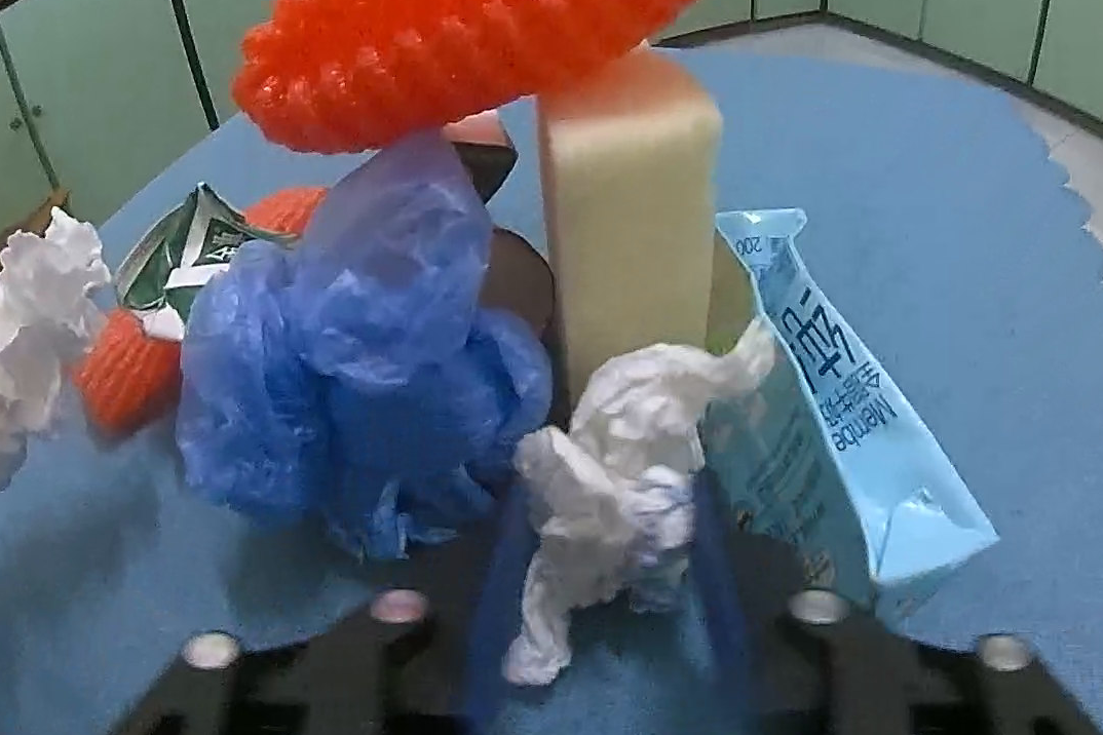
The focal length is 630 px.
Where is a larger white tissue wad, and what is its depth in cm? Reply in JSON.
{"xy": [608, 487], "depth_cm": 11.3}
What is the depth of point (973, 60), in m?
1.756
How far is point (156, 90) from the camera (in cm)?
110.4
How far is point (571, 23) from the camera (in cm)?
11.0
